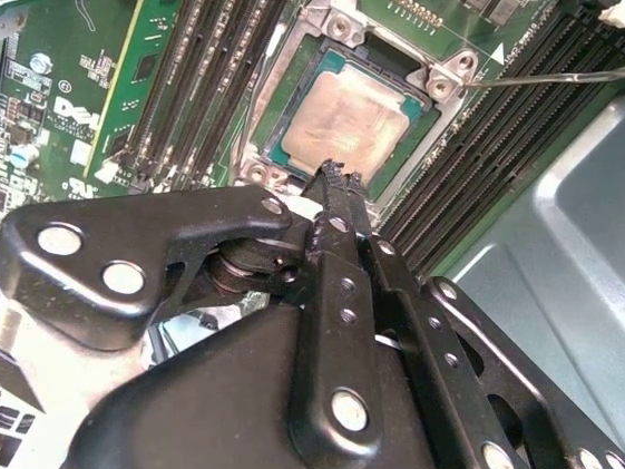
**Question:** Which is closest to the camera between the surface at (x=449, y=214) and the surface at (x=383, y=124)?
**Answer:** surface at (x=383, y=124)

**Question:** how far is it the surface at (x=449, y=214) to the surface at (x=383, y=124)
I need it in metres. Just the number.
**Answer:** 0.060

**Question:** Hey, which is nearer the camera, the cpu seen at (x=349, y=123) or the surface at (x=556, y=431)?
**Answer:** surface at (x=556, y=431)

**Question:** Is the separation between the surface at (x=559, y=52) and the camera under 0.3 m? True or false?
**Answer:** true

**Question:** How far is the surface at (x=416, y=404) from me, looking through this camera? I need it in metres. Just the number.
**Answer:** 0.080

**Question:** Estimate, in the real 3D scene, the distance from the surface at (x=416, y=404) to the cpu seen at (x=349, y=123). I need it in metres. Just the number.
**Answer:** 0.125

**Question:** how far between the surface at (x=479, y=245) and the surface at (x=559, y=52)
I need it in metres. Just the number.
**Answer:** 0.093

